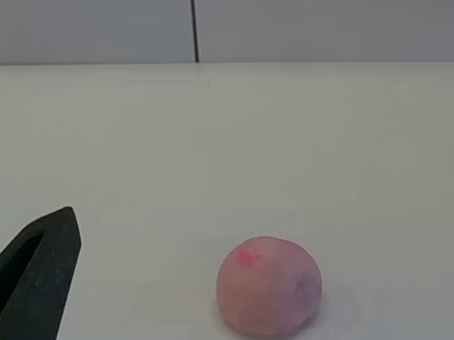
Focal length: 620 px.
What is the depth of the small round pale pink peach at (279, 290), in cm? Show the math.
Real size ≈ 5.8 cm
Edge pixels: (216, 290), (322, 290)
Apparent size = 322 − 216 = 106 px
Depth = focal length × real size / apparent size = 620 × 5.8 / 106 = 33.9 cm
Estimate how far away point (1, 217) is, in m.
0.449
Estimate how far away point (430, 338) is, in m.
0.345
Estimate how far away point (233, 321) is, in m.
0.340
